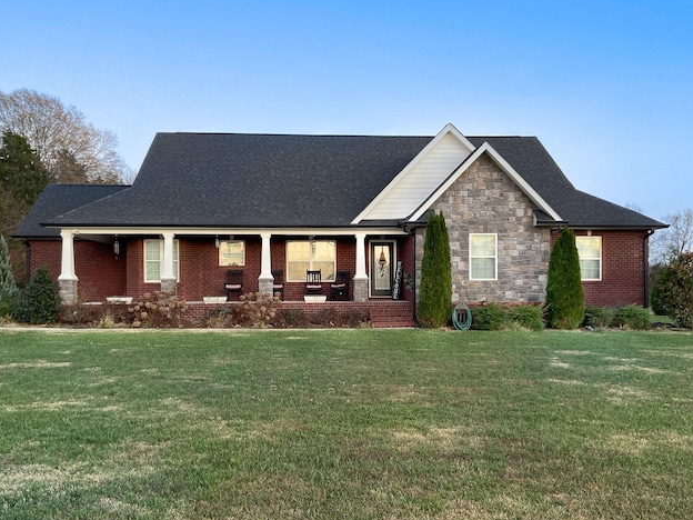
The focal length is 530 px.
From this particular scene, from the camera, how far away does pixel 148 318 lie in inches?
596

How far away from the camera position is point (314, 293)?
1872 centimetres

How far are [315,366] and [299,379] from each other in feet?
3.68

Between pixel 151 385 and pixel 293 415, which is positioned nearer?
pixel 293 415

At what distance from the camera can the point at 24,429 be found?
4.96m

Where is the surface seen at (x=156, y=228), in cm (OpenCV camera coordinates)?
(-603, -100, 1665)

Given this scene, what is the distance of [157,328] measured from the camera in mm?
14886

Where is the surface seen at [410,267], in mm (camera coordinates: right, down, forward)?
(2105, 238, 17339)

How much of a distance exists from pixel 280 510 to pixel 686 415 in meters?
4.57

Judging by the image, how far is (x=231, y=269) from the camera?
1891cm

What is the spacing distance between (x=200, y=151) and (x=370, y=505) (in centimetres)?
1969

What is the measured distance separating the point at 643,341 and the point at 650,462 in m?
9.06

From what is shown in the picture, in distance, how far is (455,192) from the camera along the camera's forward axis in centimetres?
1618

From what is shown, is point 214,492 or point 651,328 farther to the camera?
point 651,328

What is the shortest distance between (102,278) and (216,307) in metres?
7.13

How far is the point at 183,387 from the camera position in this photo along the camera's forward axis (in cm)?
688

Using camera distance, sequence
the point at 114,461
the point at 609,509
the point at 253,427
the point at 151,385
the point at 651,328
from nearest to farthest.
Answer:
the point at 609,509 → the point at 114,461 → the point at 253,427 → the point at 151,385 → the point at 651,328

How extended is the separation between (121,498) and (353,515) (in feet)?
5.06

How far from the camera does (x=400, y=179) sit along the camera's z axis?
17.7 metres

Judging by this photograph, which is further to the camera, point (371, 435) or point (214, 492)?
point (371, 435)

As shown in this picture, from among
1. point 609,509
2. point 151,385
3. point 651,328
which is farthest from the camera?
point 651,328

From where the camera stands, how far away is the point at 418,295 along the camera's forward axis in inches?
629

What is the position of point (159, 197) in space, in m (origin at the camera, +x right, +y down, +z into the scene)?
(-6.47, -2.17, 18.20)
